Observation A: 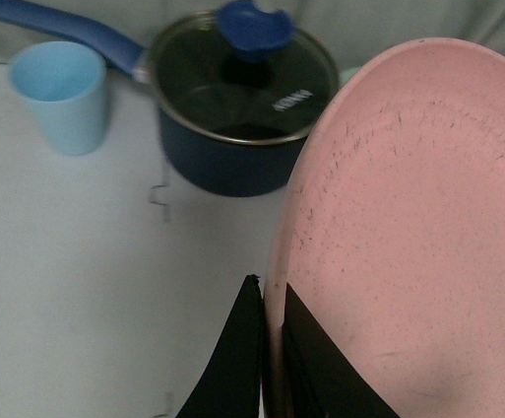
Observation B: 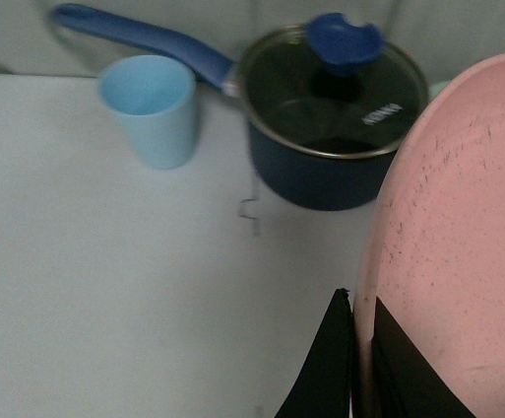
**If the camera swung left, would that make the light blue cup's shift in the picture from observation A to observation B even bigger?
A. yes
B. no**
A.

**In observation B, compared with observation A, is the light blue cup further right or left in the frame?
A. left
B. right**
B.

